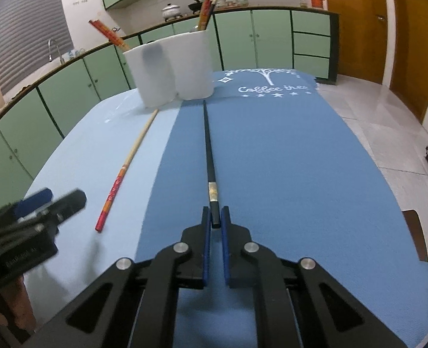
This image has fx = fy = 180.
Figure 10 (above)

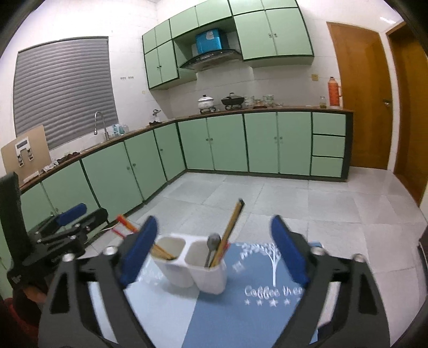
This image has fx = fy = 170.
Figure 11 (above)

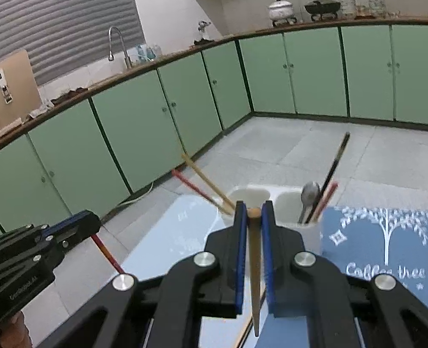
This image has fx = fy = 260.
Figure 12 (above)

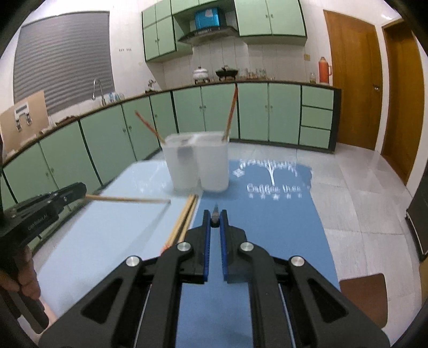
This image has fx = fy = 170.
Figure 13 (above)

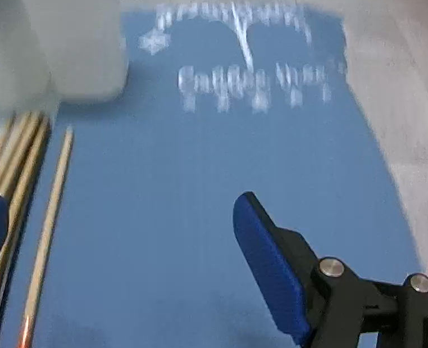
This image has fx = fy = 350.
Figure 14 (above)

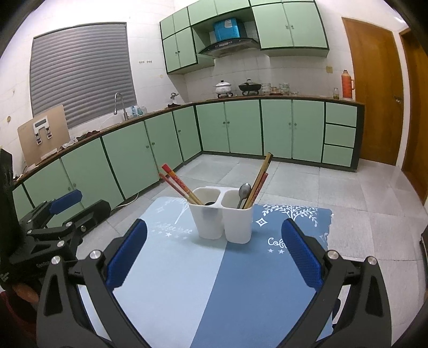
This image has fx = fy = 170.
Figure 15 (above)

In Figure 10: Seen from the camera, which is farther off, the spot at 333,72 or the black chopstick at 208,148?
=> The more distant is the spot at 333,72.
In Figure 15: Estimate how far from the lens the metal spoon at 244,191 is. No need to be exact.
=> Looks like 38 centimetres.
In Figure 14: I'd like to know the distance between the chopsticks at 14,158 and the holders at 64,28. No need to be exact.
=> Around 11 centimetres.
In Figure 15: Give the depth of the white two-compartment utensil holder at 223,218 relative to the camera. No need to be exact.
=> The camera is 36 centimetres from the white two-compartment utensil holder at 223,218.
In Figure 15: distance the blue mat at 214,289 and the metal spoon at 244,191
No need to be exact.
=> It comes to 24 centimetres.
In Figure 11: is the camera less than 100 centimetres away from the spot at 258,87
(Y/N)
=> N
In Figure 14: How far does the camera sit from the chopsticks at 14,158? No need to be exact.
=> Approximately 23 centimetres.
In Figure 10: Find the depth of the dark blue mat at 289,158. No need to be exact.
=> 18 centimetres from the camera.
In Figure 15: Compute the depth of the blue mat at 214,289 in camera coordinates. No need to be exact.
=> Looks like 29 centimetres.
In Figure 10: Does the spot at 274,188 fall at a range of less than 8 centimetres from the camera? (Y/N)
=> N
